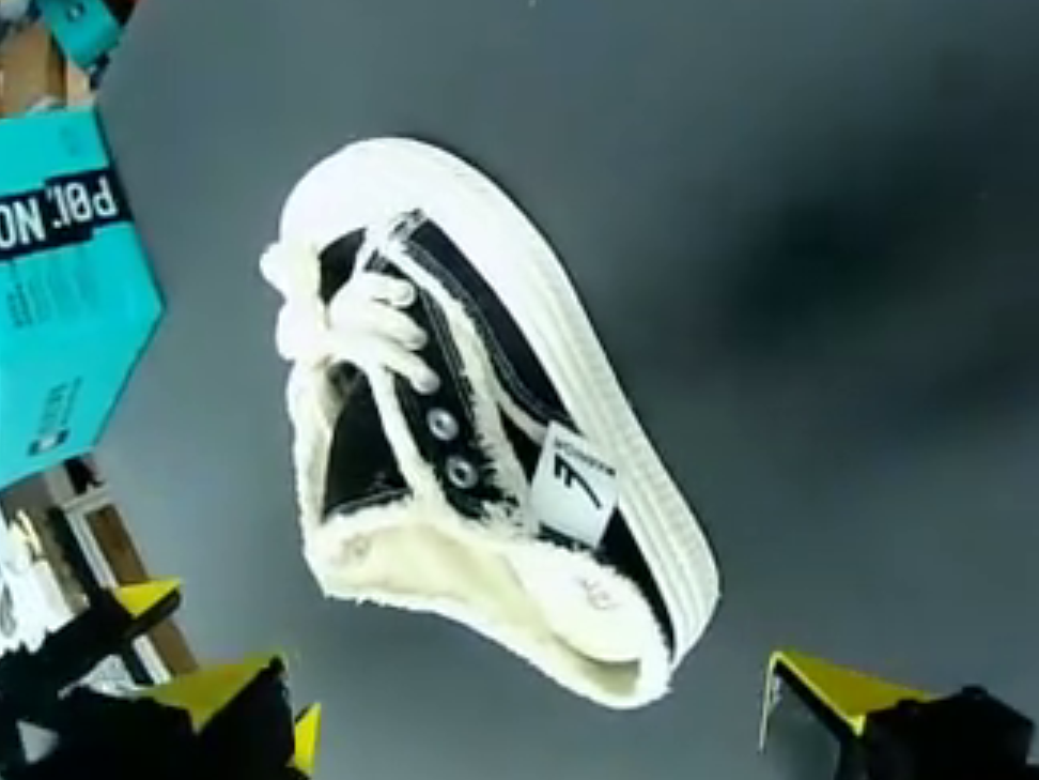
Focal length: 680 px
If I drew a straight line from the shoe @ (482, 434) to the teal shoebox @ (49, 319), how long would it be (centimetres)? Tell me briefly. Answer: Somewhere around 37.3cm.
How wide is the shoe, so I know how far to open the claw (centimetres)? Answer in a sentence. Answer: I'd say 13.8cm.
